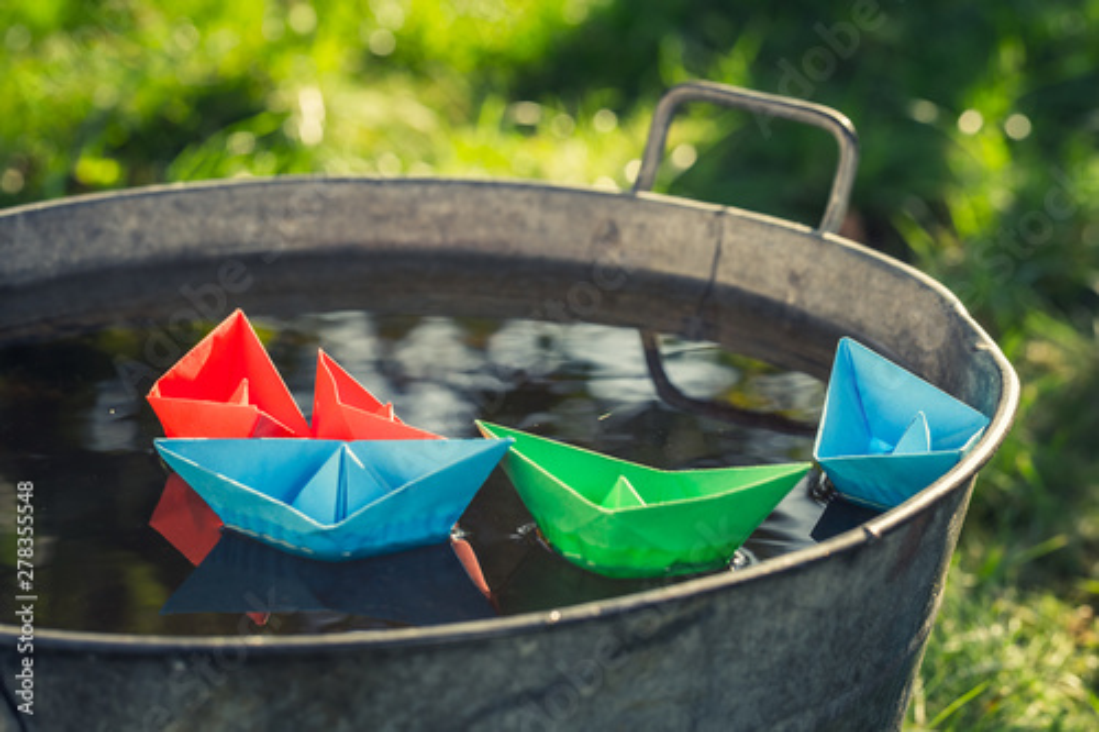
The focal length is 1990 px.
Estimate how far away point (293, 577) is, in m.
0.852
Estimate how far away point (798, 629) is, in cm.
81.2
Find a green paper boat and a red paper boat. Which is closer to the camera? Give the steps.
Green paper boat: pixel (640, 506), depth ≈ 83.5 cm
Red paper boat: pixel (262, 396), depth ≈ 95.5 cm
Depths: 83.5 < 95.5
Closer to the camera: green paper boat
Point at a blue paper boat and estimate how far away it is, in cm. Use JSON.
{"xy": [337, 491], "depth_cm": 85.6}
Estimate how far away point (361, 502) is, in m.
0.858
